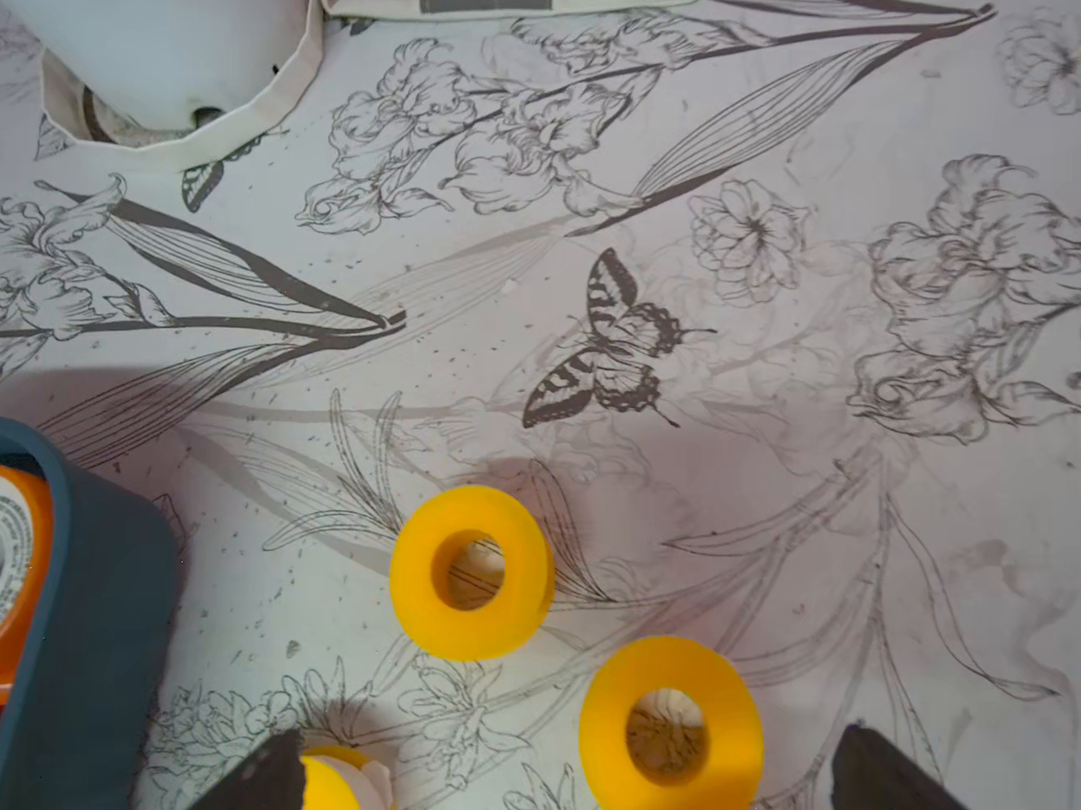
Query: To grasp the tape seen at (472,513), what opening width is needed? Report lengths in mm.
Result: Around 60 millimetres.
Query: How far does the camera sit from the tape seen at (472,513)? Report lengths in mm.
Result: Around 204 millimetres.
